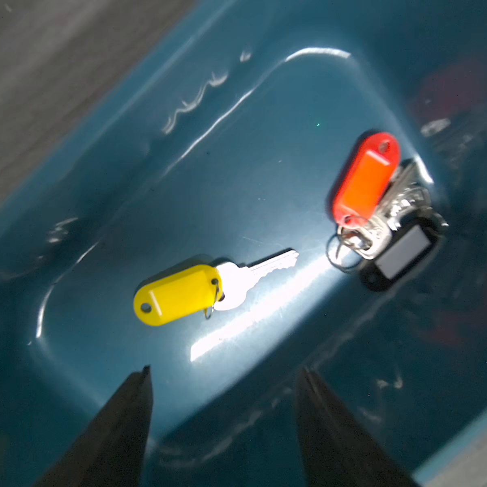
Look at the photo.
Always grabbing the leftmost remaining item in view, which of the red-tag key located at x=377, y=158 or the yellow-tagged key located at x=188, y=291 gets picked second?
=> The red-tag key
Suppose the yellow-tagged key located at x=188, y=291 and the red-tag key located at x=377, y=158 swapped spots. In the image, which side of the red-tag key located at x=377, y=158 would the yellow-tagged key located at x=188, y=291 then be on: left or right?
=> Right
